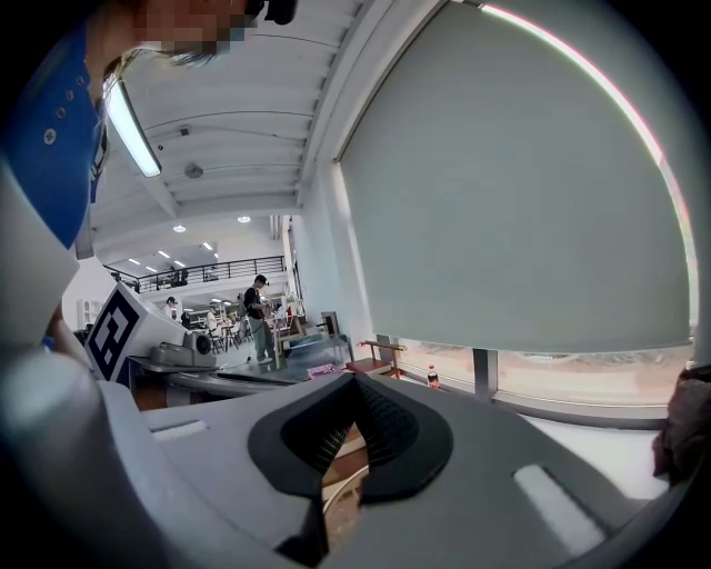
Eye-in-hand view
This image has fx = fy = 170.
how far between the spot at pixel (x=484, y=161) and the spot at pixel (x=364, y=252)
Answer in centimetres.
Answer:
104.1 centimeters
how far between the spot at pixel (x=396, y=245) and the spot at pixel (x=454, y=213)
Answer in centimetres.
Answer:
43.1 centimeters
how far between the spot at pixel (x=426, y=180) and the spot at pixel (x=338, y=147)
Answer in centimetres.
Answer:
120.6 centimeters
